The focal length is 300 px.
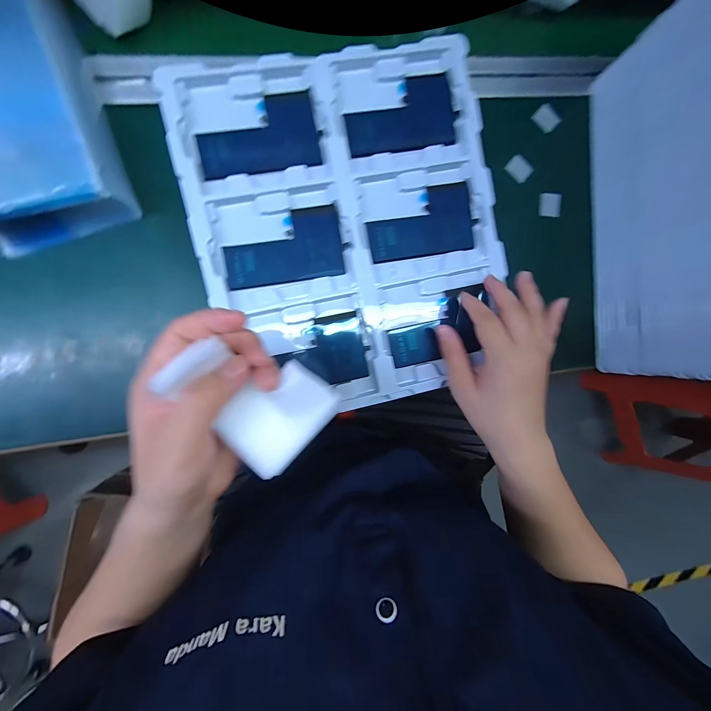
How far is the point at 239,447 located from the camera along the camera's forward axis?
0.609 feet

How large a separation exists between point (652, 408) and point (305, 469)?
1381 mm

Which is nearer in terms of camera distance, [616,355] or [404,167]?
[404,167]

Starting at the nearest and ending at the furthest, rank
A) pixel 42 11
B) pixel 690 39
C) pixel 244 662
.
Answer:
pixel 244 662
pixel 42 11
pixel 690 39

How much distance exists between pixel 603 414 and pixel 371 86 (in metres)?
1.29

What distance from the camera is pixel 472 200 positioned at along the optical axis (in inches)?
11.81

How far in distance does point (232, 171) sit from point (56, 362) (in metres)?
0.24

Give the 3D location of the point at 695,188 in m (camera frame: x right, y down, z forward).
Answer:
(0.293, -0.144, 0.258)

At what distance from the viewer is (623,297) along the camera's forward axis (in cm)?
30.9

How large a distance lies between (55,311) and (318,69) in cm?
32.3

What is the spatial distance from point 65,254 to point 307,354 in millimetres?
235

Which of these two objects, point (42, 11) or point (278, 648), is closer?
point (278, 648)

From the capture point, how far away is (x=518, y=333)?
24.8 cm

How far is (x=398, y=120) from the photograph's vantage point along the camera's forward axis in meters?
0.29

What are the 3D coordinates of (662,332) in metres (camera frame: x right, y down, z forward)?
(0.283, -0.022, 0.276)

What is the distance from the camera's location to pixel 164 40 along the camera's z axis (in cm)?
29.1

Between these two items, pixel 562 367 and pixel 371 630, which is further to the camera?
pixel 562 367

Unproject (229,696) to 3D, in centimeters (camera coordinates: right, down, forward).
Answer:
(-6.2, 16.8, 14.8)

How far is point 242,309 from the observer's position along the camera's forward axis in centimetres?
26.9

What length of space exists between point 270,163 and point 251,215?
52 millimetres

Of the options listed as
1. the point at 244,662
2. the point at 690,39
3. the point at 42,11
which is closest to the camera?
the point at 244,662

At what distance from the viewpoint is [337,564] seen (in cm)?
20.1

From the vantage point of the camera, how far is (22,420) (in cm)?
27.5
